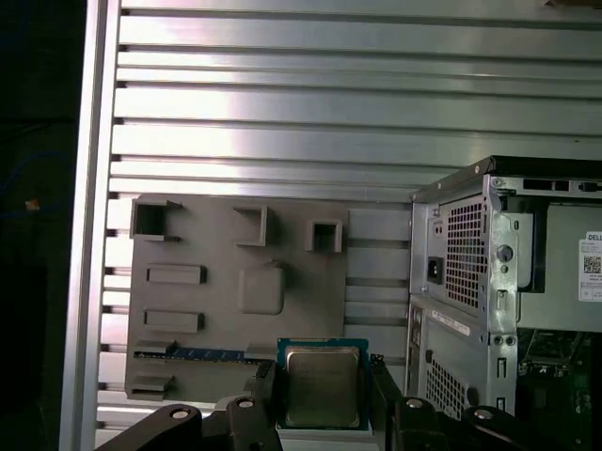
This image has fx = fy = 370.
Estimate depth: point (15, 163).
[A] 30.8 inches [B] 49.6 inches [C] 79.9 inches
[B] 49.6 inches
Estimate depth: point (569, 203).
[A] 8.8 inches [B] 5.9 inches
[A] 8.8 inches
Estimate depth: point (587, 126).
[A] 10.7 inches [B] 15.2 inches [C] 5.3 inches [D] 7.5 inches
[B] 15.2 inches
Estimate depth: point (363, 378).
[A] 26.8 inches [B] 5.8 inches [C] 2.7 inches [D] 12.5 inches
[B] 5.8 inches
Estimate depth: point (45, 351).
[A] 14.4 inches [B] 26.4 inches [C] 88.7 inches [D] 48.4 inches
[D] 48.4 inches
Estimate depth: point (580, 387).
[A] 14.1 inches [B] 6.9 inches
[A] 14.1 inches
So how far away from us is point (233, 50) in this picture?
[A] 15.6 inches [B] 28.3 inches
[A] 15.6 inches
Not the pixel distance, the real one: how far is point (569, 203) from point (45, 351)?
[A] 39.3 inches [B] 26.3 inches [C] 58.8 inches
[C] 58.8 inches
